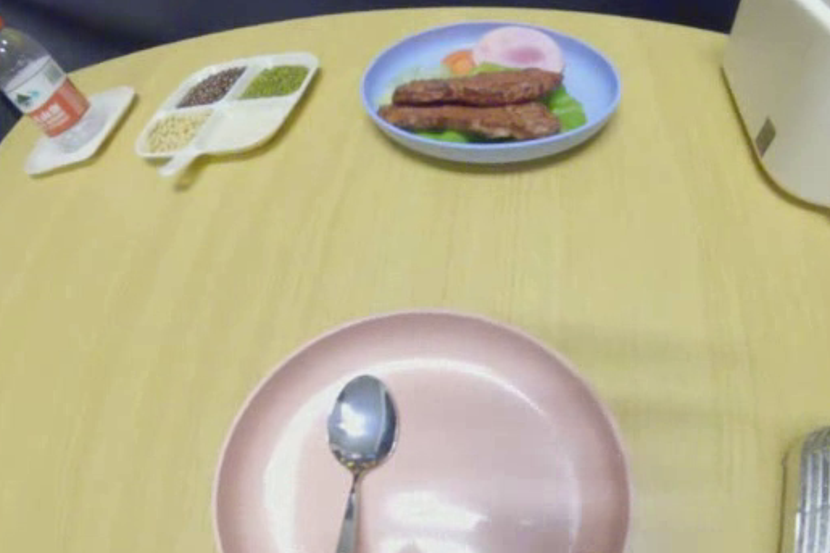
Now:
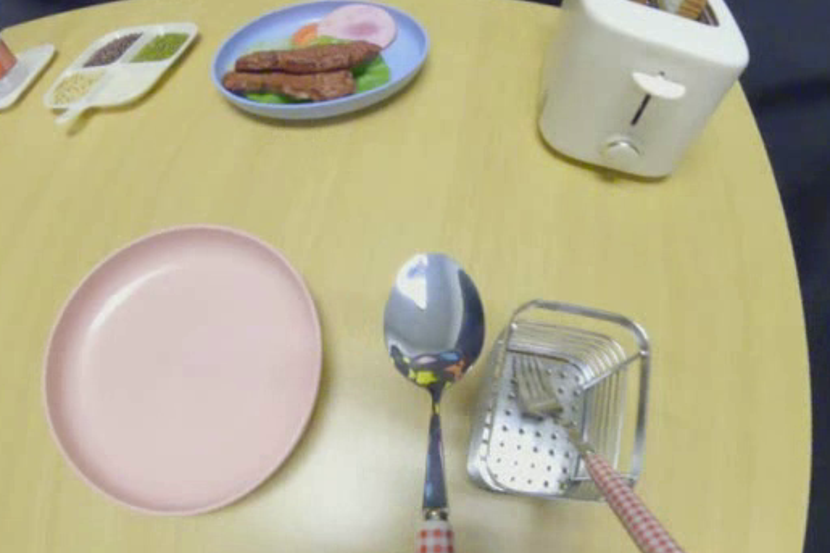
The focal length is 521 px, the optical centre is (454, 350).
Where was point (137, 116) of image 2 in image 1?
[268, 164]
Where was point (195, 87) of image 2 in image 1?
[339, 127]
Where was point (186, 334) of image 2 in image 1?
[420, 452]
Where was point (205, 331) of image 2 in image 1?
[448, 447]
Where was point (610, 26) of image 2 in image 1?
out of view
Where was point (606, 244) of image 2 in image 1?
out of view
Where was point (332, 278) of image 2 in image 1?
[602, 365]
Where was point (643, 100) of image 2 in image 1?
out of view
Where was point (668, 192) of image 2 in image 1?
out of view
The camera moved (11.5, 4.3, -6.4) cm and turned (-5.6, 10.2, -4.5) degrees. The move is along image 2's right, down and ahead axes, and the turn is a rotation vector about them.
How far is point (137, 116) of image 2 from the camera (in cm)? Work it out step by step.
Match in image 1: (268, 164)
Lens distortion: too large to triangulate
Depth by eye ≈ 38.5 cm
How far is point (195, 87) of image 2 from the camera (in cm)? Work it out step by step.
Match in image 1: (339, 127)
Lens distortion: too large to triangulate
Depth by eye ≈ 40.2 cm
